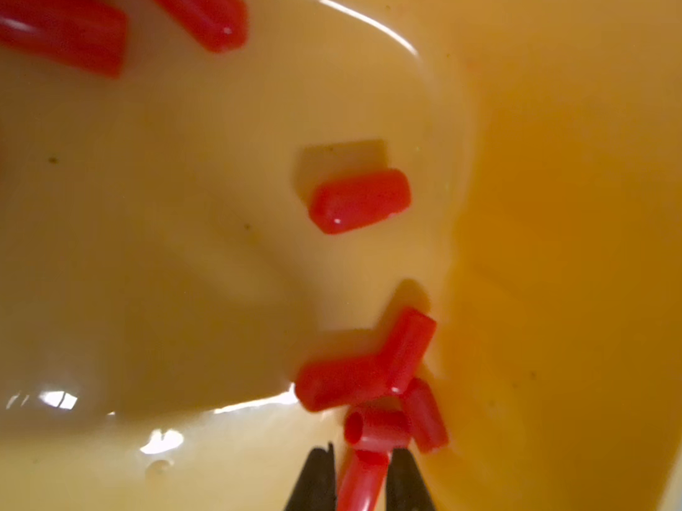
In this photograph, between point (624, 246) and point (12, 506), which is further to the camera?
point (12, 506)

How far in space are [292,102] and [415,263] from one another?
5.2 centimetres

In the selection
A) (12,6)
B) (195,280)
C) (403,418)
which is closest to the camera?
(12,6)

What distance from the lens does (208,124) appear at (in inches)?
3.39

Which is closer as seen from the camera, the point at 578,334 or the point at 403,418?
the point at 578,334

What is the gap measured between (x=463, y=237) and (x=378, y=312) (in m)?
0.030

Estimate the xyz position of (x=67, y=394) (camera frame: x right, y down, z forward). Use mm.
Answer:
(-58, 28, 94)

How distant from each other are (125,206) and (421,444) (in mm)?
95

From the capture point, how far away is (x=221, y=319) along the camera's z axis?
0.101 metres

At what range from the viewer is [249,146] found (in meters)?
0.090

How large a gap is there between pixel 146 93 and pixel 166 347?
2.04 inches

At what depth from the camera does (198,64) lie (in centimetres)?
8.2

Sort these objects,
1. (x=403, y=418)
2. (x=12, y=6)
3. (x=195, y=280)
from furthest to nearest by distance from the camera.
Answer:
(x=403, y=418)
(x=195, y=280)
(x=12, y=6)

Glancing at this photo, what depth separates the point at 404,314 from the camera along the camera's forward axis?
0.117 metres

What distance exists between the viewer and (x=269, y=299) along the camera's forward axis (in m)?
0.104

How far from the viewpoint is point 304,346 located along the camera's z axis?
11.1cm

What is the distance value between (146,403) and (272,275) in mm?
39

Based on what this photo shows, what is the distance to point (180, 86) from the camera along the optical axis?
0.082 meters

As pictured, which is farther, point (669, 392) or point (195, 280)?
point (195, 280)

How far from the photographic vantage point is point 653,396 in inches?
2.88

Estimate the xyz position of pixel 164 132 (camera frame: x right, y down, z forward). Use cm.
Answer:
(-3.5, -2.3, 8.4)

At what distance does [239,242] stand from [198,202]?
1.2 cm

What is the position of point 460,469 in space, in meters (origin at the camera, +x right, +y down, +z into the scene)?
(0.033, 0.055, 0.115)
